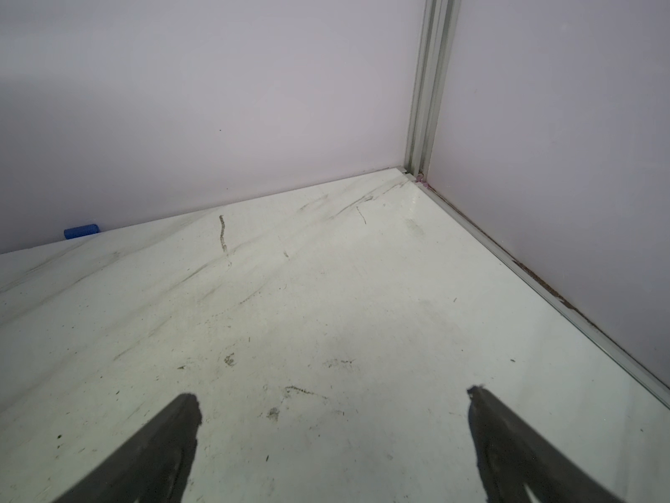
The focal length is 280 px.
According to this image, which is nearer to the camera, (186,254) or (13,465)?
(13,465)

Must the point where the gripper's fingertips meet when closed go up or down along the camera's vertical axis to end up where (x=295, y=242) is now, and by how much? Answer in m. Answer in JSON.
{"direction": "up", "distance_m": 0.058}

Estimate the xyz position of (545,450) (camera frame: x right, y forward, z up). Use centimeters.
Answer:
(4.8, 6.7, -4.3)

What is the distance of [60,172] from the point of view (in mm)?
326

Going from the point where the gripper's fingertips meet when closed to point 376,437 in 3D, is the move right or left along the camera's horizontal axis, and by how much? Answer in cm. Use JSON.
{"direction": "right", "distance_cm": 3.0}

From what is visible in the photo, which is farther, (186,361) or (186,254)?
(186,254)

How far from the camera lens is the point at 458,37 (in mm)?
362

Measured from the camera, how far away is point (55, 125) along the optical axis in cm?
29.9

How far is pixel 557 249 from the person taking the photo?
0.318 m

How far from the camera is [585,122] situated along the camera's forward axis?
0.263 metres

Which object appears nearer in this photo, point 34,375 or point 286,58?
point 34,375

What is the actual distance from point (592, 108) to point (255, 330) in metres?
0.354

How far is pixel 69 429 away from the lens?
193 millimetres

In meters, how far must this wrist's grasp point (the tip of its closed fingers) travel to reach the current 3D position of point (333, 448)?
0.115

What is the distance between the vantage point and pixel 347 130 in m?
0.427

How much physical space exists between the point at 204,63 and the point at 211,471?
36.4 cm

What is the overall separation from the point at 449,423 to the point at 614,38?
31.2 centimetres

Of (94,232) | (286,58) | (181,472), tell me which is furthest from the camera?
(94,232)

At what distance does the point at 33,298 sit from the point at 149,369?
0.166 meters

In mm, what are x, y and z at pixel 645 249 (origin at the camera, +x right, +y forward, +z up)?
(267, 249, 2)

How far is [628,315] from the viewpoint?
0.273 metres

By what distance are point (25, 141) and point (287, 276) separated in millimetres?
319

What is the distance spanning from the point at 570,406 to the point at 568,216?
0.602 ft

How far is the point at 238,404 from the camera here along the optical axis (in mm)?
205

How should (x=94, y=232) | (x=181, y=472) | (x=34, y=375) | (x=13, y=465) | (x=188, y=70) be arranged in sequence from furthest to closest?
(x=94, y=232), (x=188, y=70), (x=34, y=375), (x=13, y=465), (x=181, y=472)

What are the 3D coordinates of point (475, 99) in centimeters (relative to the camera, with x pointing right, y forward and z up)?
(18.1, 36.4, 18.5)

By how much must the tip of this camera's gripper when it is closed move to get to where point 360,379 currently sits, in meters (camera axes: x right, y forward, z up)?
(0.022, 0.122, -0.043)
